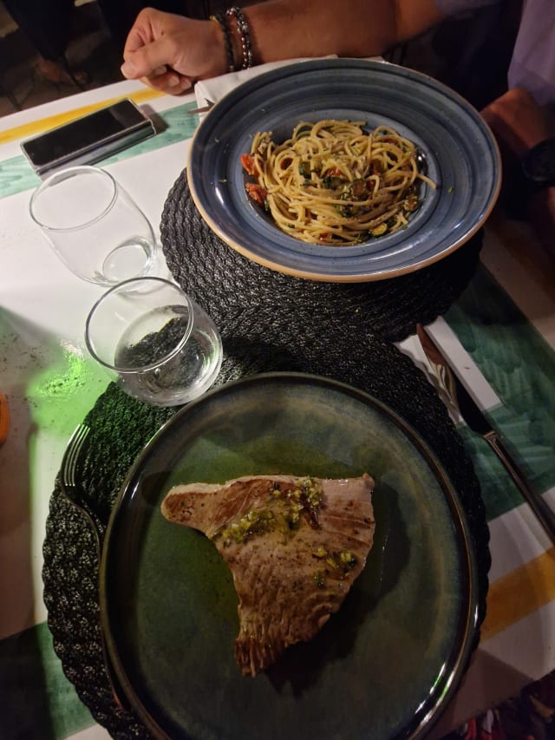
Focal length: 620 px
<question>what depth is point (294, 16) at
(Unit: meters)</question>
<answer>Maybe 0.720 meters.</answer>
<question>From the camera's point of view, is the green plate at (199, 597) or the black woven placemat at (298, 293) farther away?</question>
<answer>I think the black woven placemat.</answer>
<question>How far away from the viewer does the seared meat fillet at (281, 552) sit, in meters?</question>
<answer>0.429 meters.</answer>
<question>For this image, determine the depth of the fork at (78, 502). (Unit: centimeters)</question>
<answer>Maybe 46.0 centimeters.</answer>
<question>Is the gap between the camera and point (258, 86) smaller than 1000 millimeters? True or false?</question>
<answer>true</answer>
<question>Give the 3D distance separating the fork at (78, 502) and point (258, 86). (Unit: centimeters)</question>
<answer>About 43.5 centimeters.</answer>
